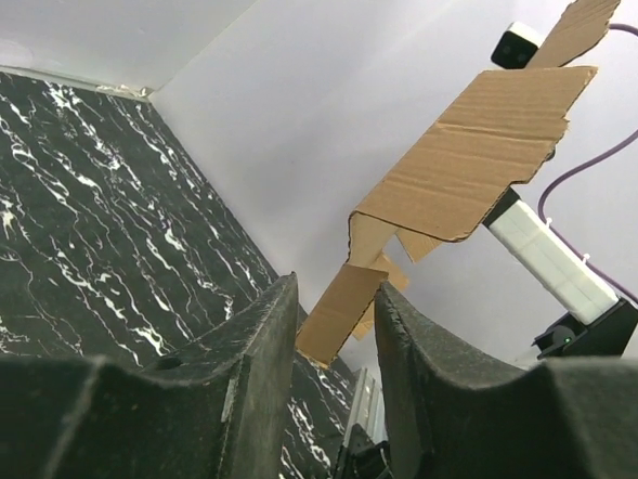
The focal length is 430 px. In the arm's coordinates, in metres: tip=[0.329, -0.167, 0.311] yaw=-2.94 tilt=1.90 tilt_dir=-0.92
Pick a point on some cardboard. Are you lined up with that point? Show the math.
Cardboard: pixel (494, 137)
Where the gripper would land if lowered vertically: (333, 288)
Error right in the image ≈ -0.003 m
Error up in the image ≈ 0.023 m
Image right, in the arm's axes = (cos(yaw), sin(yaw)) = (cos(-2.94), sin(-2.94)) = (-0.980, -0.200)
Image up, in the arm's axes = (-sin(yaw), cos(yaw)) = (0.200, -0.980)
Move = error right × image right + error up × image up = -0.003 × (-0.980, -0.200) + 0.023 × (0.200, -0.980) = (0.008, -0.022) m
Target = tip + move = (0.329, -0.167) + (0.008, -0.022) = (0.337, -0.189) m
Distance to move = √(0.008² + (-0.022)²) = 0.023 m
Lined up (within 0.02 m)? 0.023 ≥ 0.02, so no
